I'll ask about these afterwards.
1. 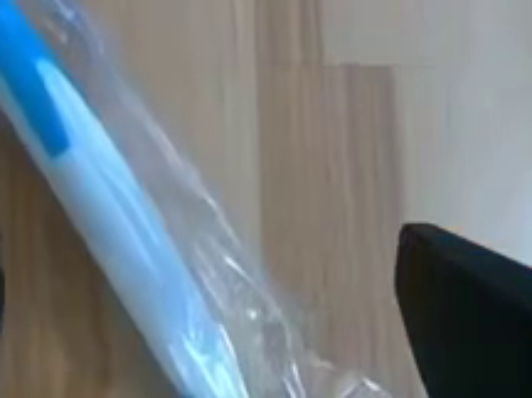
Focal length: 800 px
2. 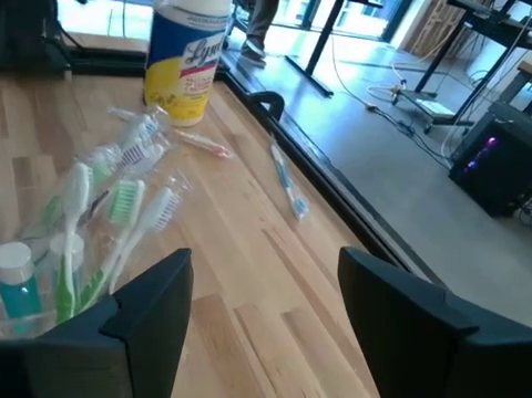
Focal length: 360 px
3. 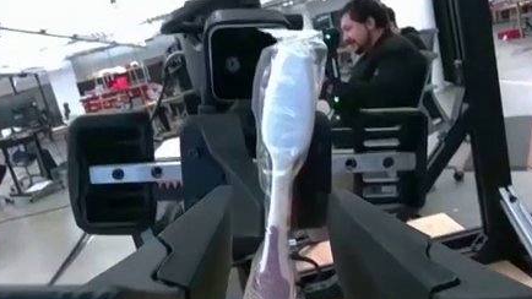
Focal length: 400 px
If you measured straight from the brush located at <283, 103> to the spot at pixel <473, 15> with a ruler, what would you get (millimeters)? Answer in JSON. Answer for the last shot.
{"answer_mm": 510}
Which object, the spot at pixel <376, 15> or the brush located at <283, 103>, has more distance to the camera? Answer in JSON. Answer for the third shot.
{"answer": "spot at pixel <376, 15>"}
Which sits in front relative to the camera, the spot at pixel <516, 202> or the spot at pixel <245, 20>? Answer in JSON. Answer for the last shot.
{"answer": "spot at pixel <245, 20>"}
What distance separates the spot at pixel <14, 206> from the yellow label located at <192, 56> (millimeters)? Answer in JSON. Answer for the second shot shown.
{"answer_mm": 302}
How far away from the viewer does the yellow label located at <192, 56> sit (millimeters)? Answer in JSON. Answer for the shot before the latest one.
{"answer_mm": 501}
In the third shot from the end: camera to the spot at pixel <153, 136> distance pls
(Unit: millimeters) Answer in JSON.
{"answer_mm": 115}
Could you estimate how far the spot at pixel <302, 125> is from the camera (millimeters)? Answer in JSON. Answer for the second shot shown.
{"answer_mm": 2721}
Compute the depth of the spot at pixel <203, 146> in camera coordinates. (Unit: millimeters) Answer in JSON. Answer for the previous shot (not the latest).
{"answer_mm": 552}
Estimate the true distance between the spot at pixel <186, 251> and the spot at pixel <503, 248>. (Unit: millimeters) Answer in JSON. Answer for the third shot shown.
{"answer_mm": 649}
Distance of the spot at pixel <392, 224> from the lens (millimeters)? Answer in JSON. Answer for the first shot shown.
{"answer_mm": 136}
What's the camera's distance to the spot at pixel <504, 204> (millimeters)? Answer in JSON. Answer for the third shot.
{"answer_mm": 575}
